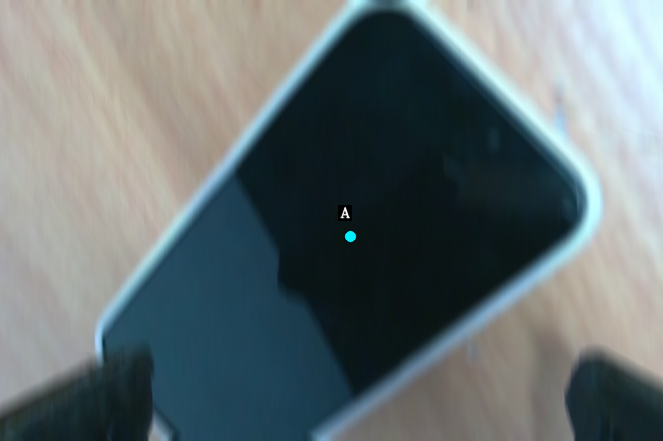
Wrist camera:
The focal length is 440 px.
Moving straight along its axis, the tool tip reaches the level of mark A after 36 mm.
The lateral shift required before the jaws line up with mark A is 3 mm left.
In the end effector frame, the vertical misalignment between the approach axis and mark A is 16 mm up.
